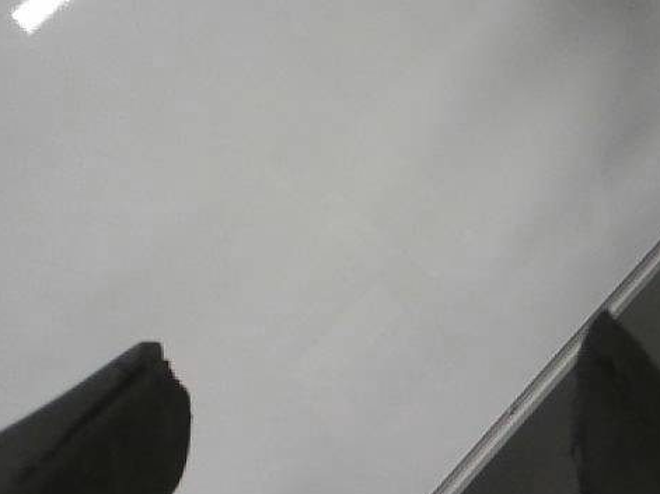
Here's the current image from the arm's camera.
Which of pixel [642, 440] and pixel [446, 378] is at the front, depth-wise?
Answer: The nearer one is pixel [642, 440].
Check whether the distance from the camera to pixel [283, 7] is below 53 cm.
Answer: Yes
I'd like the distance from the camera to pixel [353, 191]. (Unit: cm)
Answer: Roughly 36.4 cm.
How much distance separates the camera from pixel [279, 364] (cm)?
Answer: That's 37.2 cm.
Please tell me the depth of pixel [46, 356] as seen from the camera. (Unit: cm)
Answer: About 33.1 cm.
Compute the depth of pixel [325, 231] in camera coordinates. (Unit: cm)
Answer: It's roughly 36.4 cm from the lens.
